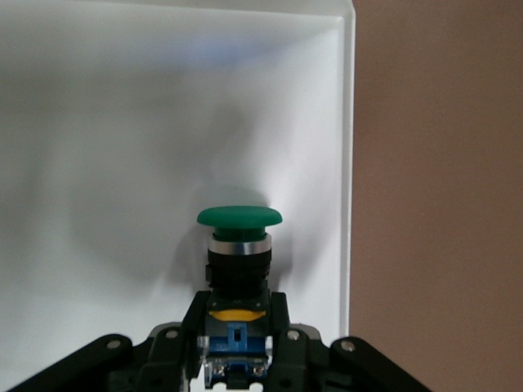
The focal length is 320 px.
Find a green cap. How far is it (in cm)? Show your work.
Pixel: (237, 224)
Opposite edges: (202, 223), (276, 223)
Size in the image = 276 - 202 = 74 px
Real size: about 3.4 cm
Distance = focal length * real size / size in the image = 320 * 3.4 / 74 = 14.7 cm
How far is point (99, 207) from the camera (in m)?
0.17
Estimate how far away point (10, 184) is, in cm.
15.8
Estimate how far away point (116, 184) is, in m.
0.17
